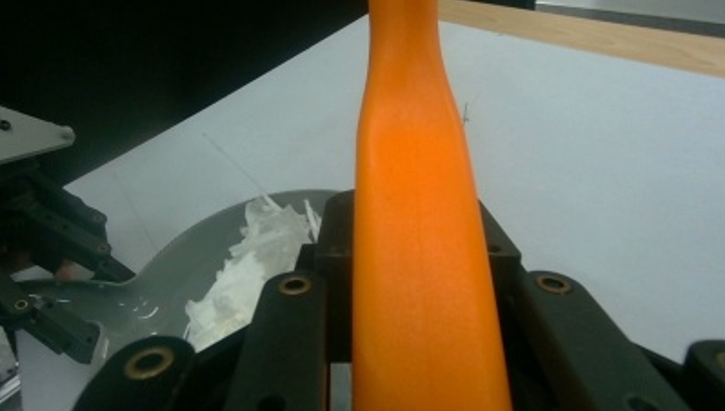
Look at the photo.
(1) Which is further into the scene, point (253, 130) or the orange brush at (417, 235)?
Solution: Point (253, 130).
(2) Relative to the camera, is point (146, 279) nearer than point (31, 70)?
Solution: Yes.
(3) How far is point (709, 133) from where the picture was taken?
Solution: 26.2 centimeters.
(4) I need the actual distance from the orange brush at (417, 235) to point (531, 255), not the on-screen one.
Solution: 18.4 centimeters.
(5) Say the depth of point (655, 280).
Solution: 20.6 centimeters.
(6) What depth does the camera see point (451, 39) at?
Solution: 42.5 centimeters.
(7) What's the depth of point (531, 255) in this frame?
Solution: 23.2 centimeters.
